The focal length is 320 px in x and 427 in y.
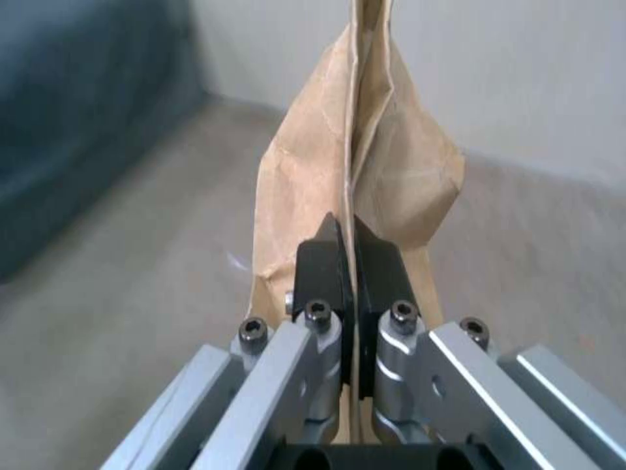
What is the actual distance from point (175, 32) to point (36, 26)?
0.325 meters

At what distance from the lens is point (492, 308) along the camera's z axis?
508 millimetres

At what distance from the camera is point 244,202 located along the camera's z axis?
2.346ft

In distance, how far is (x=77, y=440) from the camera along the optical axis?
0.459m

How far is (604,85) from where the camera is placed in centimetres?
56.4

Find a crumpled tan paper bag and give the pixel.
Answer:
(364,170)

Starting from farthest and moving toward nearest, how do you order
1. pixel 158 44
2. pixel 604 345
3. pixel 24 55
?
pixel 158 44
pixel 24 55
pixel 604 345

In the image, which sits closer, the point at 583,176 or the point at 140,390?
the point at 140,390

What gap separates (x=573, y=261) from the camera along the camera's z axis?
543 millimetres

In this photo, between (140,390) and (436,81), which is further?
(436,81)

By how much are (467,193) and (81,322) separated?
779mm

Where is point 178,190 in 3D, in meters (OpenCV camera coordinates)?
(-0.326, -0.083, 0.768)

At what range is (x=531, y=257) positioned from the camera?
55.6 centimetres

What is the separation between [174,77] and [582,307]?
3.270 feet

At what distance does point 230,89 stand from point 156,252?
487mm

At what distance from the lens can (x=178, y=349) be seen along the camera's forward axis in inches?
20.49

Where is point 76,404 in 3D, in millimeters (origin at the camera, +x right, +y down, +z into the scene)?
(-367, 195, 491)

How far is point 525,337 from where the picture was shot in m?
0.475
